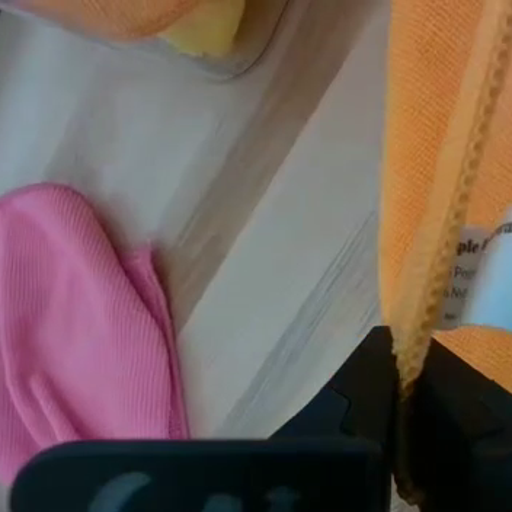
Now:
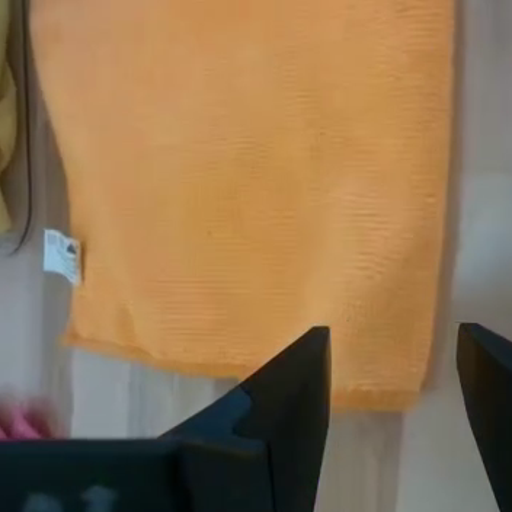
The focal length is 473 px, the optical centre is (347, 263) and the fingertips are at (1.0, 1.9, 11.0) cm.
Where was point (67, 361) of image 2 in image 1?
[228, 232]
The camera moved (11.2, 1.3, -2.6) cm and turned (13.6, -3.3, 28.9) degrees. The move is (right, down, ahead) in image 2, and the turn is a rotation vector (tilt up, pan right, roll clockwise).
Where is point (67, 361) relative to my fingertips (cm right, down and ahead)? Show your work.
Match in image 1: (228, 232)
Lens distortion: small
With the camera's turn undone = (228, 232) rotated by (-13.6, 3.3, -28.9) degrees = (281, 396)
Disparity in x = 281 - 67 = 214 px
Pixels from centre = 281 - 347 = -66 px
Depth = (focal length * move right - pixels from centre * move ahead) / disparity = (473 * 11.2 - (-66) * (-2.6)) / 214 = (5297.6 - 171.6) / 214 = 5126 / 214 = 24.0 cm
Right of the camera: about -14.4 cm
Down from the camera: about 5.0 cm
From the fingertips = (right, down, depth) - fingertips = (-14.4, 5.0, 24.0) - (1.0, 1.9, 11.0) = (-15.4, 3.1, 13.0) cm
Between the fingers? no
